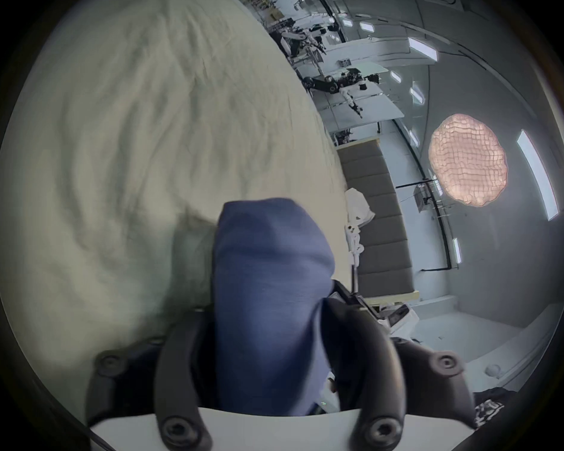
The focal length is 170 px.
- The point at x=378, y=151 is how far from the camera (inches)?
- 40.6in
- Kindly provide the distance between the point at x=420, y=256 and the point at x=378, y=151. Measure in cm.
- 489.4cm
